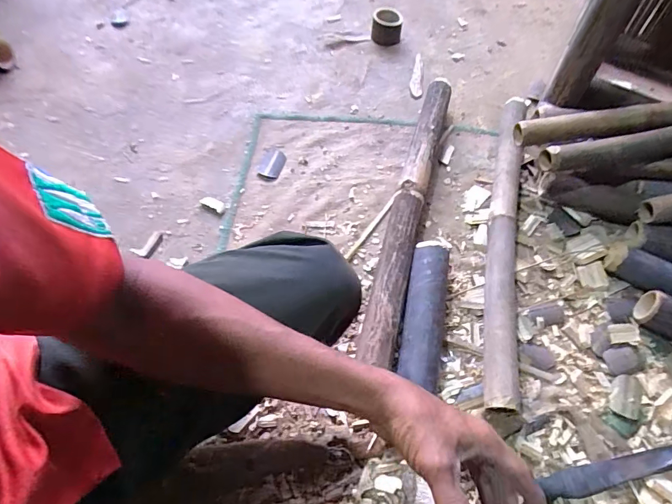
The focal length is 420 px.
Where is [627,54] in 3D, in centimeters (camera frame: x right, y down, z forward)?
(66.4, -44.8, 88.9)

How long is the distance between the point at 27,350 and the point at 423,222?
56.8 cm

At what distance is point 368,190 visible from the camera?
804 millimetres

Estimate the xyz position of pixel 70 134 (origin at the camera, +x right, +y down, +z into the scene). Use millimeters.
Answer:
(-522, -234, 893)

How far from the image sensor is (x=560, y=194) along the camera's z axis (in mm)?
741

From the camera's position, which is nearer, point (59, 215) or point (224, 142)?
point (59, 215)

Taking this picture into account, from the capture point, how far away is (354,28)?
1043mm

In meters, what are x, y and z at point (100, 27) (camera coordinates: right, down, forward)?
(-0.536, -0.516, 1.027)

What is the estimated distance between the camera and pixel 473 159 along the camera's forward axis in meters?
0.844

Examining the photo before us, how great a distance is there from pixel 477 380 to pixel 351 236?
32.3 cm

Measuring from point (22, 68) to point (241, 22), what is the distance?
0.475 m

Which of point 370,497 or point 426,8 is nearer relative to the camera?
point 370,497

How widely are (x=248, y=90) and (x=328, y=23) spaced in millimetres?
296

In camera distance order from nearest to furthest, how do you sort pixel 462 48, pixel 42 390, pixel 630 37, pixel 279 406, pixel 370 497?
pixel 42 390, pixel 370 497, pixel 279 406, pixel 630 37, pixel 462 48

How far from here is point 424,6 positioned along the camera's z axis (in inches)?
43.13

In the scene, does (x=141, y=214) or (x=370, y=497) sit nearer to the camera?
(x=370, y=497)

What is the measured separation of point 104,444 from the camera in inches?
14.88

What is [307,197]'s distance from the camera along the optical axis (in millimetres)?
802

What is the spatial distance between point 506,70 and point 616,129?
0.327m

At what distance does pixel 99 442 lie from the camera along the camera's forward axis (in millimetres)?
375

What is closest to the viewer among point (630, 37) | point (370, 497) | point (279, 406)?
point (370, 497)

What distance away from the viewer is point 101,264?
0.301 meters

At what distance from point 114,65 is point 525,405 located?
1.059m
